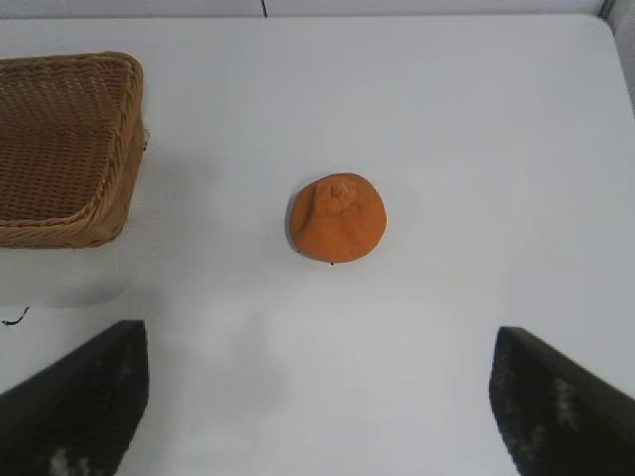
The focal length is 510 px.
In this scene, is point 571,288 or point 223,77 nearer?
point 571,288

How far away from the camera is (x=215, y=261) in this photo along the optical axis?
1.495 ft

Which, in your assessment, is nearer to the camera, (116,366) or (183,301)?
(116,366)

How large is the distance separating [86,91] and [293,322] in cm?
29.6

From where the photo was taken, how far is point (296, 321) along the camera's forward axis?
1.392ft

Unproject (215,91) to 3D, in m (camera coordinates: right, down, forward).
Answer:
(-0.114, -0.147, 0.554)

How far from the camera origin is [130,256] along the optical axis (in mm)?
465

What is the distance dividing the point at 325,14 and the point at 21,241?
40.8cm

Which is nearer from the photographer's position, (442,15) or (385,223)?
(385,223)

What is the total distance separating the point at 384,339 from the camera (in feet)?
1.352

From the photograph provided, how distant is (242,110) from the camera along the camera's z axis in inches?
21.20

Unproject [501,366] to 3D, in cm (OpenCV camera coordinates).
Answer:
(4.1, 3.2, 11.6)

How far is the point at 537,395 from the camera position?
0.100 m

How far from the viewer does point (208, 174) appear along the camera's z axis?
502 millimetres

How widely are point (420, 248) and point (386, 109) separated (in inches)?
6.38

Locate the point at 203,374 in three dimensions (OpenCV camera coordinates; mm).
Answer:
(-94, 118, 409)

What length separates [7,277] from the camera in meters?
0.464

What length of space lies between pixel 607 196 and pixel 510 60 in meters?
0.182

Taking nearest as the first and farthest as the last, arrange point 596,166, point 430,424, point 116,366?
point 116,366 → point 430,424 → point 596,166

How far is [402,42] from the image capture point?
573 mm

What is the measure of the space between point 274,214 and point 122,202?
13.4 cm

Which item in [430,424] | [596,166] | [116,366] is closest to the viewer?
[116,366]

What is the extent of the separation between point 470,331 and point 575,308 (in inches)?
3.43
